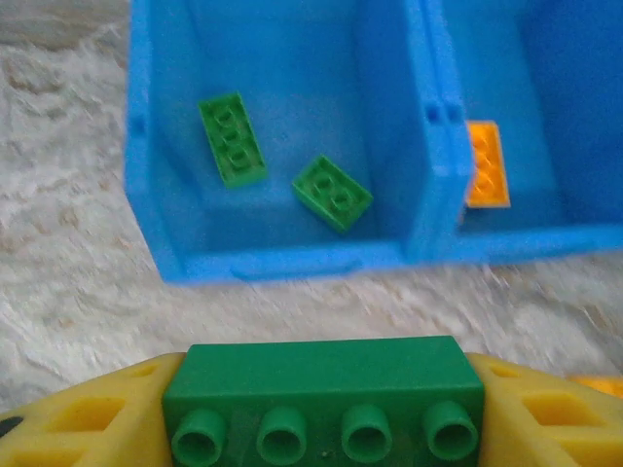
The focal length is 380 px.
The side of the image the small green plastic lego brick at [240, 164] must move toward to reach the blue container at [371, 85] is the right.
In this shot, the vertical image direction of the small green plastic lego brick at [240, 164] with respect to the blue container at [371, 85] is down.
